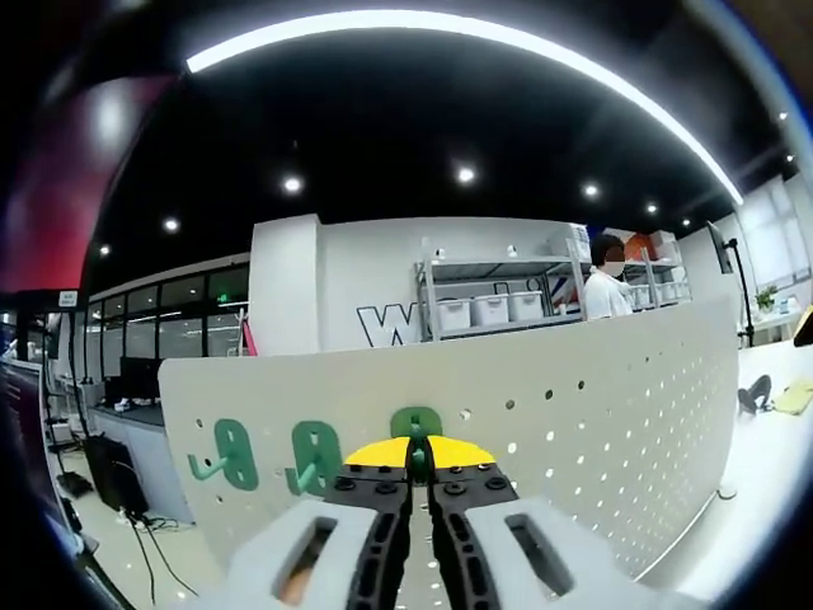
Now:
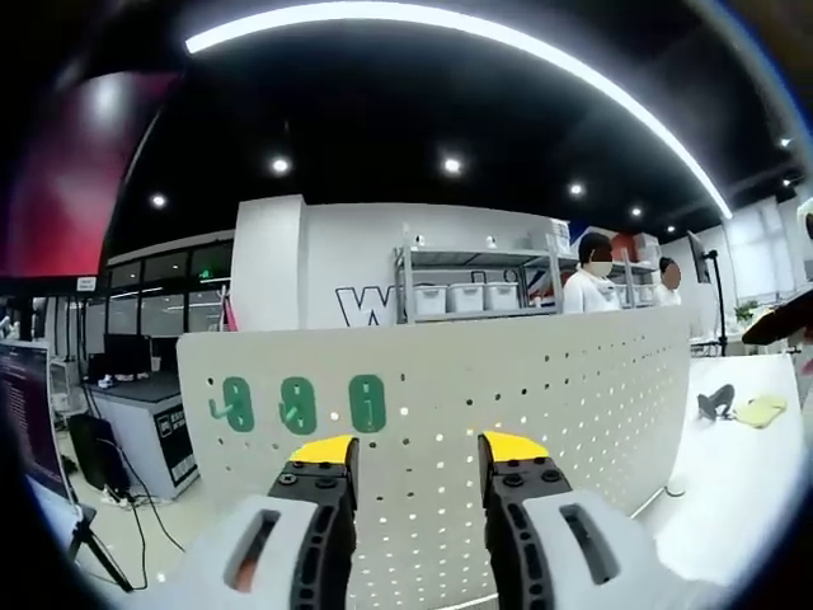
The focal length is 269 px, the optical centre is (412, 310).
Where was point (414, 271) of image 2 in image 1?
[436, 286]
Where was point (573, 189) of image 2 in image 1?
[587, 191]
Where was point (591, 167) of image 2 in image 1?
[602, 166]
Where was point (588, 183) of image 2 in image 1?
[601, 183]
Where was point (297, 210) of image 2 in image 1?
[313, 230]
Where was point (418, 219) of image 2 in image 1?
[437, 232]
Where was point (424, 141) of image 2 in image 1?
[435, 153]
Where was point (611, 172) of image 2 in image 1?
[623, 169]
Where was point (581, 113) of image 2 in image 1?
[588, 111]
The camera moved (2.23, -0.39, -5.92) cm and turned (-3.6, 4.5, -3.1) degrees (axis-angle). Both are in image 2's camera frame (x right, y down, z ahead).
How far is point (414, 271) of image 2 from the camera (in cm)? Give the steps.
Match in image 1: (436, 286)
Lens distortion: small
Corrected for the turn = (436, 286) rotated by (3.6, -4.5, 3.1) degrees = (417, 270)
Disparity in x = 417 - 414 = 3 px, too small to triangulate
Depth ≈ 278.4 cm
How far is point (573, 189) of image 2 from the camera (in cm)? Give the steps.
Match in image 1: (587, 191)
Lens distortion: too large to triangulate
Depth ≈ 290.6 cm
